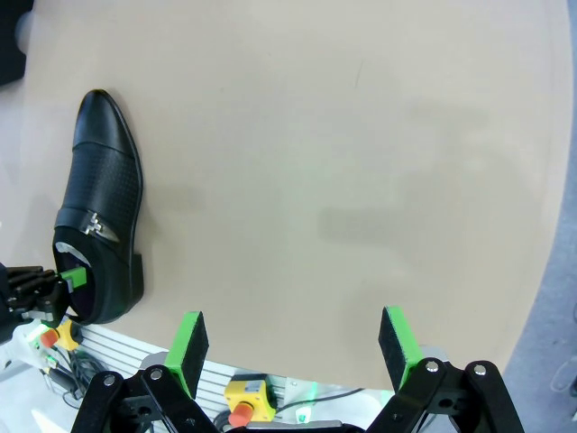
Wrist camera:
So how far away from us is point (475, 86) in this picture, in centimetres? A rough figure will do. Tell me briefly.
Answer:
Seen from the camera, point (475, 86) lies at a depth of 26 cm.
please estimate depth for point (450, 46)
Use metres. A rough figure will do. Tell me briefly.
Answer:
The camera sees point (450, 46) at a depth of 0.26 m.
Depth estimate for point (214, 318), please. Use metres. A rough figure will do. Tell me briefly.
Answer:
In this image, the depth of point (214, 318) is roughly 0.39 m.
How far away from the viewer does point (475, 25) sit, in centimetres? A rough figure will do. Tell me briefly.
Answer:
In this image, the depth of point (475, 25) is roughly 24 cm.
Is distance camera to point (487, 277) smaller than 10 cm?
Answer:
No.
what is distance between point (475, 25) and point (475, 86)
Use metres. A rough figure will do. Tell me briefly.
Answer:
The vector from point (475, 25) to point (475, 86) has a length of 0.06 m.
